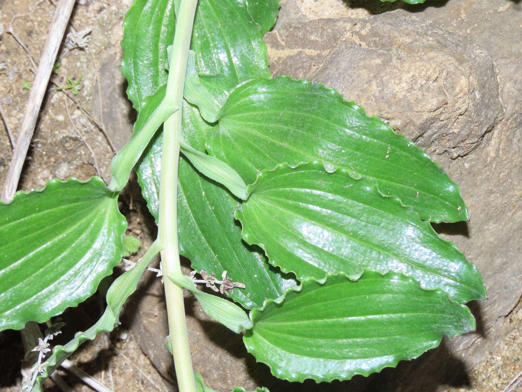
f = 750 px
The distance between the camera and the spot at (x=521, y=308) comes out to 33 cm.
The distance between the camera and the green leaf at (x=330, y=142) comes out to 26 cm.
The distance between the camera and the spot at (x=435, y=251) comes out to 24 cm.
